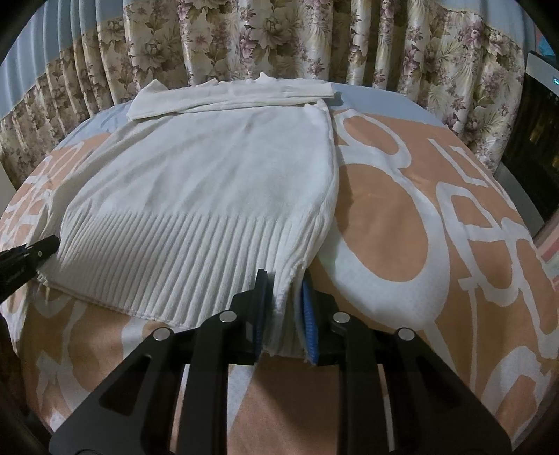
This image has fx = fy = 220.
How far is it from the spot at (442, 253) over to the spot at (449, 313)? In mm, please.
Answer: 49
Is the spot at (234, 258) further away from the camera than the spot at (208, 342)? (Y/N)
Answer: Y.
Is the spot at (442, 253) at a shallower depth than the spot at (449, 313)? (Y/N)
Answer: N.
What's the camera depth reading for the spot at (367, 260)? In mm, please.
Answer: 131
